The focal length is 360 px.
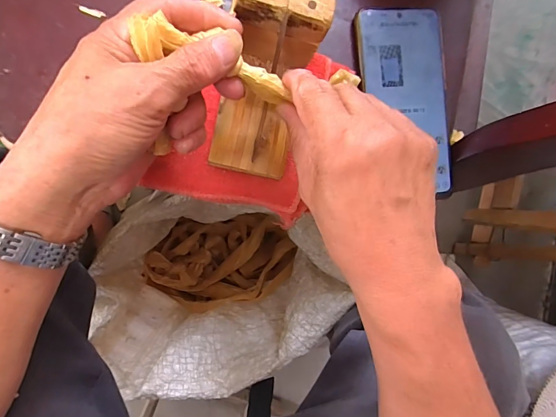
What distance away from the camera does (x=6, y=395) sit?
0.211 m

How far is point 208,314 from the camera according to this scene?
1.689ft

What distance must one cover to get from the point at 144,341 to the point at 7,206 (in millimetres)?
358

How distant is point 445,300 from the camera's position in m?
0.200

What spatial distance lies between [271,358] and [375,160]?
35.1 centimetres

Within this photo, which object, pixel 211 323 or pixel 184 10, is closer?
pixel 184 10

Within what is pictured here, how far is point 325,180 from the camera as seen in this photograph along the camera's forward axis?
195 mm

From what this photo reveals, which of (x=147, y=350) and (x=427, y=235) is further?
(x=147, y=350)

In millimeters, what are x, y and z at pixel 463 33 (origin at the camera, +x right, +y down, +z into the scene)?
(172, -161, 351)

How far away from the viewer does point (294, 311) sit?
459 millimetres

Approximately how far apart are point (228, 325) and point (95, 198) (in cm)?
35.0

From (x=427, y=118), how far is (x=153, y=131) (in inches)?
9.43

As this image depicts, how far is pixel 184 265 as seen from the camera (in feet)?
1.838

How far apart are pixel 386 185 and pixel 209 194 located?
0.516 feet

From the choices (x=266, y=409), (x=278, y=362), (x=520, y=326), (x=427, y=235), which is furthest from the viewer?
(x=520, y=326)

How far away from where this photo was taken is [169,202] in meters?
0.419

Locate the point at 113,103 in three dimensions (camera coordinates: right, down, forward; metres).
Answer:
(-0.081, -0.051, 0.179)

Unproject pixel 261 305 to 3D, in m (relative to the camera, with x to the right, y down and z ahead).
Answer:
(-0.026, 0.153, 0.546)

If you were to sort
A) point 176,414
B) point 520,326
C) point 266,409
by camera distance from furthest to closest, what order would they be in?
point 176,414, point 520,326, point 266,409

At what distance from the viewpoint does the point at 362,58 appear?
1.031 ft

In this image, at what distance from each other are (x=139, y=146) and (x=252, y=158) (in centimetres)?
10.1

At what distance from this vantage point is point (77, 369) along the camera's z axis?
306 mm

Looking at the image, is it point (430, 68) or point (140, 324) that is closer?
point (430, 68)
